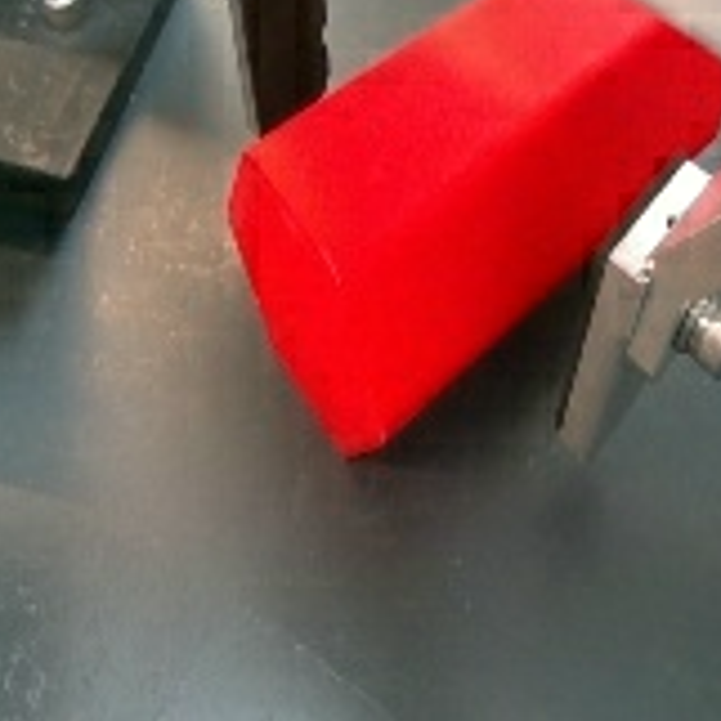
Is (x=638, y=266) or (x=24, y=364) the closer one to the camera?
(x=638, y=266)

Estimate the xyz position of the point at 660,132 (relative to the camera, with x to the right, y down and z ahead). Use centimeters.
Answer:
(6.2, -3.5, 14.1)

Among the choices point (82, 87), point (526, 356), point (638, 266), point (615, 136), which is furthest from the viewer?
point (82, 87)

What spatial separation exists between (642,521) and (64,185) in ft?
0.469

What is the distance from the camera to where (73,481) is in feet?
0.470

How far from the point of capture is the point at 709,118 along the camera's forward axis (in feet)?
0.537

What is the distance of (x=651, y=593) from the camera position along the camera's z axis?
13.0 centimetres

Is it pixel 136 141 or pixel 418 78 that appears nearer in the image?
pixel 418 78

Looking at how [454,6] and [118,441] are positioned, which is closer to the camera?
[118,441]

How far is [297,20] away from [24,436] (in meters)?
0.090

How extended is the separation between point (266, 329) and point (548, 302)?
65 mm

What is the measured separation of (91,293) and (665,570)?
5.21 inches

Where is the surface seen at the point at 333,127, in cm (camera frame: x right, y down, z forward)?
(-0.5, -3.1, 12.3)

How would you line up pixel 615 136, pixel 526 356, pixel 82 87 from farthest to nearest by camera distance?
pixel 82 87 > pixel 526 356 > pixel 615 136

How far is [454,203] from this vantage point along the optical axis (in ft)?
0.380

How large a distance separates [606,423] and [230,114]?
11.6 centimetres

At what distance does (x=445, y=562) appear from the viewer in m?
0.134

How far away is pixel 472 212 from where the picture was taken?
11.8 cm

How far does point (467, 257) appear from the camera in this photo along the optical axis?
0.120m

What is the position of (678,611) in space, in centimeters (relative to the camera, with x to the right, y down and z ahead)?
(6.0, 3.6, 12.8)

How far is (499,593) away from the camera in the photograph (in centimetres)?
13.1

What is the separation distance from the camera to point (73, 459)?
0.477 feet

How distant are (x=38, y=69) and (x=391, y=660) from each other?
0.148m
